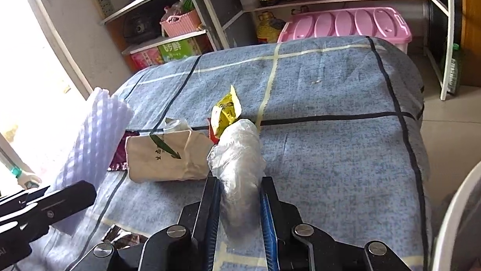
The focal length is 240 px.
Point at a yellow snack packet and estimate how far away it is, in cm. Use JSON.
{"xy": [226, 111], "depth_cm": 27.3}
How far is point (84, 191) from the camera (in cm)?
13.5
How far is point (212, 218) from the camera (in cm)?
9.0
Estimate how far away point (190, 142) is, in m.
0.235
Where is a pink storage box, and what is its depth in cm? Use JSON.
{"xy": [383, 23], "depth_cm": 76.8}
